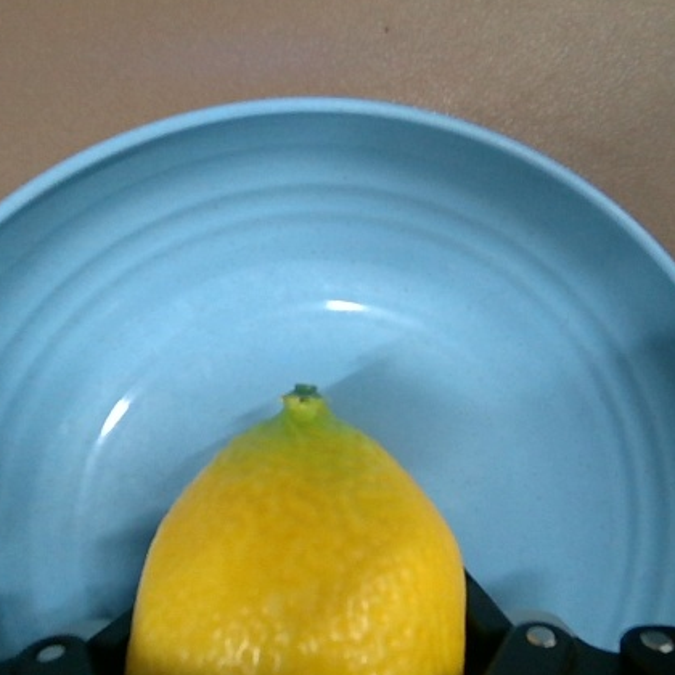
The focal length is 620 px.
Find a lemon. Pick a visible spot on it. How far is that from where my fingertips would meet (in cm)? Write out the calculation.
Where the fingertips would meet: pixel (324, 566), depth ≈ 16.4 cm
Lemon: pixel (302, 590), depth ≈ 9.0 cm
Forward = object depth − fingertip depth = 9.0 − 16.4 = -7.4 cm
Right of the fingertips ≈ 0.2 cm
Down from the fingertips ≈ -2.3 cm
Straight-line distance = √(forward² + right² + down²) = √((-7.4)² + 0.2² + (-2.3)²) = 7.8 cm
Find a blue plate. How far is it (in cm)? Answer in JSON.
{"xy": [388, 256], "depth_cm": 14.2}
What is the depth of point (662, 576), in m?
0.147
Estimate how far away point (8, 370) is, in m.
0.128
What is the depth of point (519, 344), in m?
0.147
